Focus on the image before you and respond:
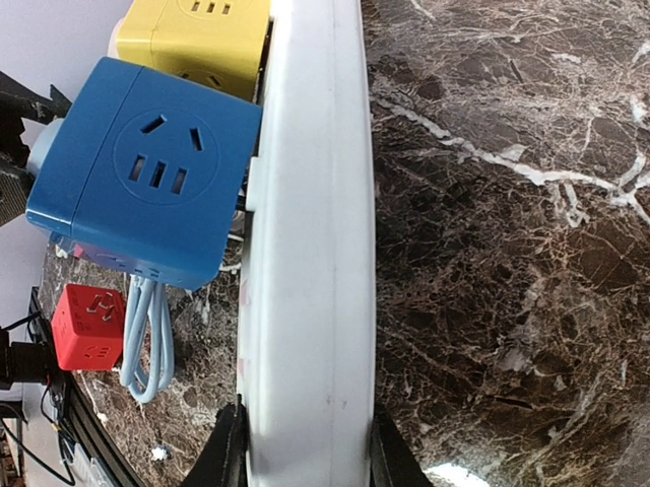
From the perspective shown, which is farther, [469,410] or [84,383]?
[84,383]

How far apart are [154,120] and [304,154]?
0.047 m

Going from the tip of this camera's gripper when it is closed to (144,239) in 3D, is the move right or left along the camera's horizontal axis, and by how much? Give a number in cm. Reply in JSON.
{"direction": "left", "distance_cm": 4.5}

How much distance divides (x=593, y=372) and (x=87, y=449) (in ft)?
1.614

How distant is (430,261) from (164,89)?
0.434 ft

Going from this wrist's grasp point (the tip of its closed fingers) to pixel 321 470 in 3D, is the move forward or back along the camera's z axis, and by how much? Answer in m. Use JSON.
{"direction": "back", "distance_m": 0.024}

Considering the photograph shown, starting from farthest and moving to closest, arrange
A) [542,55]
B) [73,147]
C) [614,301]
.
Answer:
[542,55] > [614,301] > [73,147]

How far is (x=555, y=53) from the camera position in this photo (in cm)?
13.6

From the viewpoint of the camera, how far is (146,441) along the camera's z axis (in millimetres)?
249

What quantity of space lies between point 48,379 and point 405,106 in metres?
0.555

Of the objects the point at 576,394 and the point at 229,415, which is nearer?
the point at 229,415

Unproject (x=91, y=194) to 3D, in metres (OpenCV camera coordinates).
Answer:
(-0.060, -0.013, 0.079)

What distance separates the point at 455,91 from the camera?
0.165m

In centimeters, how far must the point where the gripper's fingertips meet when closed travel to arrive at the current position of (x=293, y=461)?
2.6

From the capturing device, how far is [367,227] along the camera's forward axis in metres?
0.085

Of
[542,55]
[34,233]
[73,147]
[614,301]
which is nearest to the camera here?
[73,147]

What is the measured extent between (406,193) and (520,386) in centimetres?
10.8

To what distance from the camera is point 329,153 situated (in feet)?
0.282

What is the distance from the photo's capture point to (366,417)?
7.4cm

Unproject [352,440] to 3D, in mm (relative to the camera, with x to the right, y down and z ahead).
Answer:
(9, 46, 72)

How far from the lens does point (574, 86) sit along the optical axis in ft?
0.426

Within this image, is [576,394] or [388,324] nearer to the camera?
[576,394]

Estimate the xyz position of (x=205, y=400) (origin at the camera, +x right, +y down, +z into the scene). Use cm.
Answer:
(-7.7, 10.9, 21.9)

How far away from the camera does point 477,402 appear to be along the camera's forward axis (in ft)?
0.435

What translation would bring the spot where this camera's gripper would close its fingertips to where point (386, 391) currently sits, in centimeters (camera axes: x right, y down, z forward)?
(3.4, 1.9, 6.3)

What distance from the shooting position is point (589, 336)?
11.2cm

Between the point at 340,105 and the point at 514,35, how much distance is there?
145 mm
